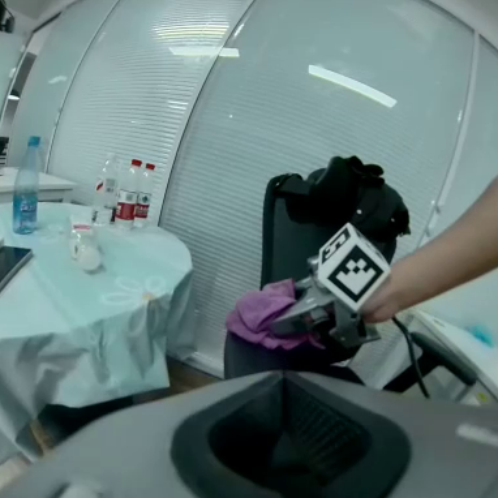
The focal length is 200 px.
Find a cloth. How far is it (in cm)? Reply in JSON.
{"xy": [257, 310], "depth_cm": 28.1}
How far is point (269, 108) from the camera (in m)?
0.652
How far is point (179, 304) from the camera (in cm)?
51.8
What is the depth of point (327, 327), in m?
0.271
